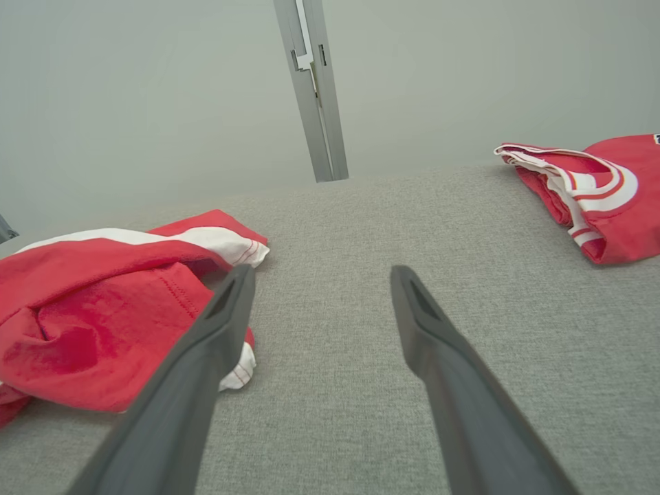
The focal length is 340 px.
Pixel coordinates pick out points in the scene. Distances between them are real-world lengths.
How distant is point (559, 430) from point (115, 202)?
3.184ft

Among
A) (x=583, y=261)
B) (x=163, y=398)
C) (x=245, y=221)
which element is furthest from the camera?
(x=245, y=221)

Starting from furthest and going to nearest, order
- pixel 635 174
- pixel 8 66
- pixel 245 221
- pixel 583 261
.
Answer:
pixel 8 66, pixel 245 221, pixel 635 174, pixel 583 261

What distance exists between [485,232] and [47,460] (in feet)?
1.108

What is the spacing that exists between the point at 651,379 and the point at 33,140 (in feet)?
3.633

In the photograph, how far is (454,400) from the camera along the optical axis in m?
0.068

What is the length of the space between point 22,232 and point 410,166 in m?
1.113

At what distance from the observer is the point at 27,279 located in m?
0.237

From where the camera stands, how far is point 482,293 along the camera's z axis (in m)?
0.227

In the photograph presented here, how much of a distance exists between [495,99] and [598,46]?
0.169 meters

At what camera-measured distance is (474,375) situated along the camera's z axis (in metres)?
0.070

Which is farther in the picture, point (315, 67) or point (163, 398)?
point (315, 67)

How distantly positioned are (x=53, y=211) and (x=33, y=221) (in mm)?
97

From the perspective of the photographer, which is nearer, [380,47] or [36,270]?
[36,270]

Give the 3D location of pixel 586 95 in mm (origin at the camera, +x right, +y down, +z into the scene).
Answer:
(450, -268, 607)

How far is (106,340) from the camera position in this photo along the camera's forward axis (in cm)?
21.3

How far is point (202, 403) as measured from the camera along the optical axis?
0.067m

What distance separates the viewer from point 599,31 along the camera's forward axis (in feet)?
1.804

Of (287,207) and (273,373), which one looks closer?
(273,373)

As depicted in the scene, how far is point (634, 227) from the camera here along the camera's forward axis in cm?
22.4

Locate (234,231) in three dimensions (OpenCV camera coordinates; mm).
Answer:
(-82, -14, 288)

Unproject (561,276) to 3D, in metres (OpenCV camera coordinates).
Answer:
(0.151, 0.019, 0.229)

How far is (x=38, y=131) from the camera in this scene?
29.35 inches
